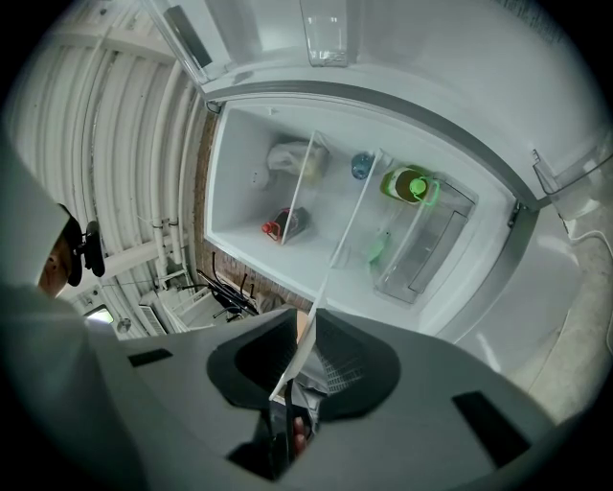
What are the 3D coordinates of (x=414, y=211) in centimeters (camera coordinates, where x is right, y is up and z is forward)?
(44.1, 13.1, 52.2)

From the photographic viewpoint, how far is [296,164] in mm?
526

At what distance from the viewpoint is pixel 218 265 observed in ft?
4.600

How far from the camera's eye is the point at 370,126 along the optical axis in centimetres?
24.1

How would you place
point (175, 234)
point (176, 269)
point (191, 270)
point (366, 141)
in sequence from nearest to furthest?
point (366, 141)
point (175, 234)
point (176, 269)
point (191, 270)

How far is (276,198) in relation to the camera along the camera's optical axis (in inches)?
28.33

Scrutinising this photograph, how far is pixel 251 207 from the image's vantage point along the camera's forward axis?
0.594 meters

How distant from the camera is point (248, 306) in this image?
0.722 metres

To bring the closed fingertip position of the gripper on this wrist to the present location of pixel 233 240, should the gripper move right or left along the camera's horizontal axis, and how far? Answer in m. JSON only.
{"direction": "left", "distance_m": 0.254}

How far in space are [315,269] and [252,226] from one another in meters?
0.334

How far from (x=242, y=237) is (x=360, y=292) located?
44.6 cm

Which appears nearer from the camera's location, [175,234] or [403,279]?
[403,279]

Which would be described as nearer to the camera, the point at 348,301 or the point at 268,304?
the point at 348,301

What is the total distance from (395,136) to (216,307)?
1723 millimetres

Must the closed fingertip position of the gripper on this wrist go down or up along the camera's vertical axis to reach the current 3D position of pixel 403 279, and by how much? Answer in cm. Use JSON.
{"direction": "down", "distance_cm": 6.4}

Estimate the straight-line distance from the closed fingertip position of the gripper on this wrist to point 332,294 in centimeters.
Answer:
30.2

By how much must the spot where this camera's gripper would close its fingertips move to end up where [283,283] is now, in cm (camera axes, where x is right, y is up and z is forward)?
(-6.4, -6.3, 29.4)

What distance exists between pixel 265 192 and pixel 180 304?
3.676ft

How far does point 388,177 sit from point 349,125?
26.1 centimetres

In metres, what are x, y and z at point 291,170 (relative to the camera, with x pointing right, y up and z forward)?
(-0.072, 0.302, 0.562)

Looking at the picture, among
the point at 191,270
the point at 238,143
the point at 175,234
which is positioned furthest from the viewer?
the point at 191,270

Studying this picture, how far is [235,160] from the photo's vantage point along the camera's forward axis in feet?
1.343

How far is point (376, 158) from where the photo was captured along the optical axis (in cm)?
35.8

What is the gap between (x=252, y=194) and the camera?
1.836 feet

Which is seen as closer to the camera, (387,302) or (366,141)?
(366,141)

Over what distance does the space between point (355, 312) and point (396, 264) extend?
196 millimetres

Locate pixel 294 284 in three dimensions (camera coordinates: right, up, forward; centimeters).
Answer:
(-4.0, -11.5, 39.0)
